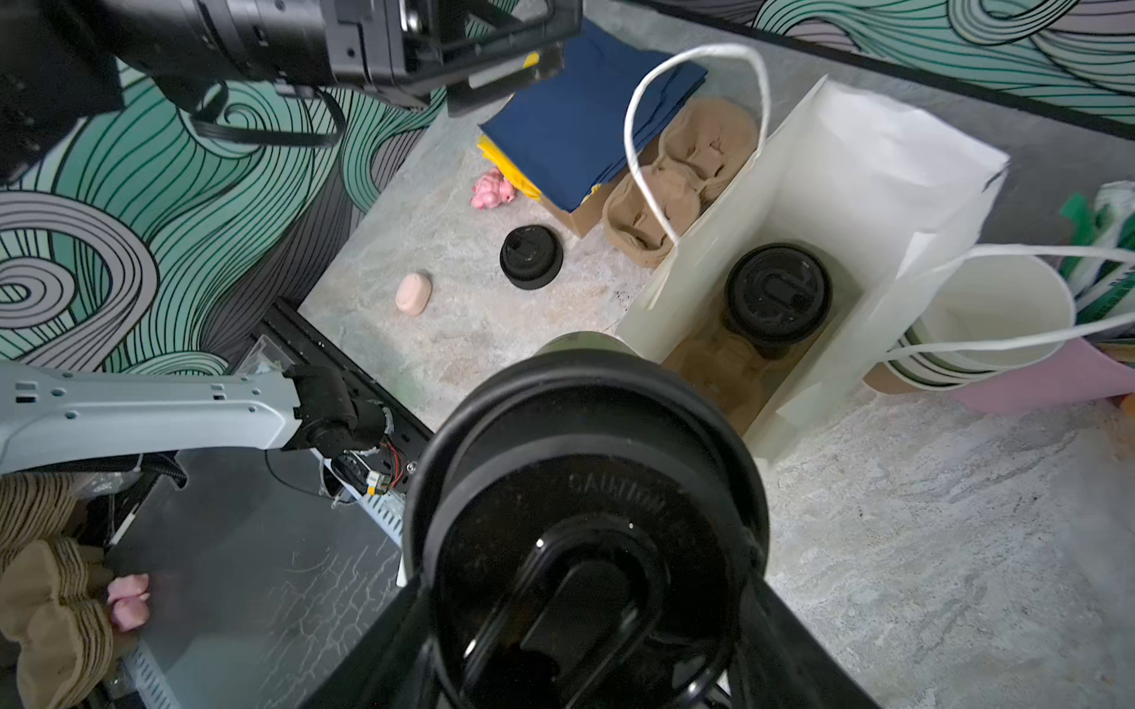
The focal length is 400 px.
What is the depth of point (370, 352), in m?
0.608
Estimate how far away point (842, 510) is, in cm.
41.4
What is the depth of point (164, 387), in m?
0.337
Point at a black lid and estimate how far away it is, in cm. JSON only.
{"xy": [529, 252], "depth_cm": 55.6}
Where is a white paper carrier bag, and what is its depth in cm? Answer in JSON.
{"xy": [872, 185], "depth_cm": 27.8}
